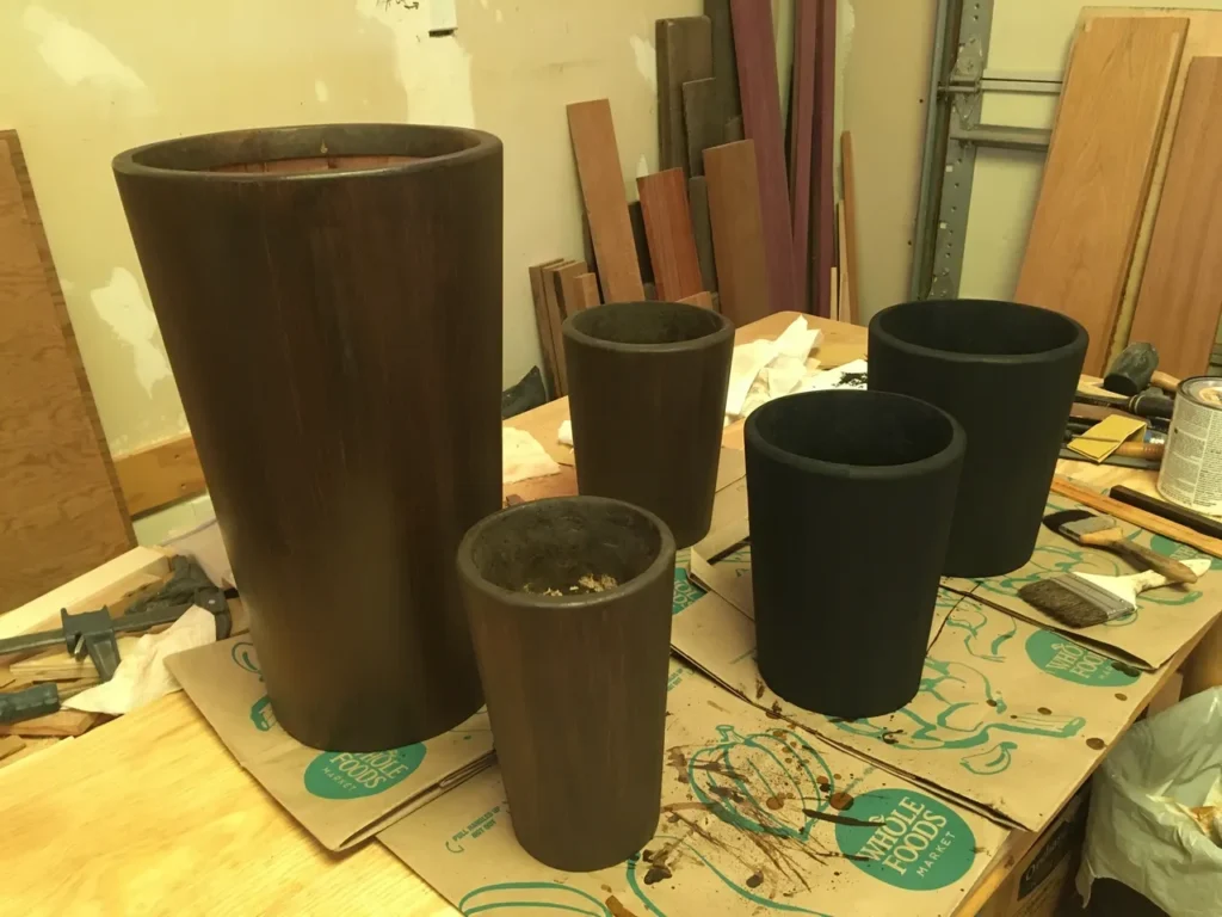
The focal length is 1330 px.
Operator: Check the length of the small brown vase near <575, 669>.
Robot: 261 millimetres
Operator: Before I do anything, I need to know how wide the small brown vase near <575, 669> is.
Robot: 130 millimetres
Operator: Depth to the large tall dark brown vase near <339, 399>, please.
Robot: 952 millimetres
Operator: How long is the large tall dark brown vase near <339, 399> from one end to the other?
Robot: 460 millimetres
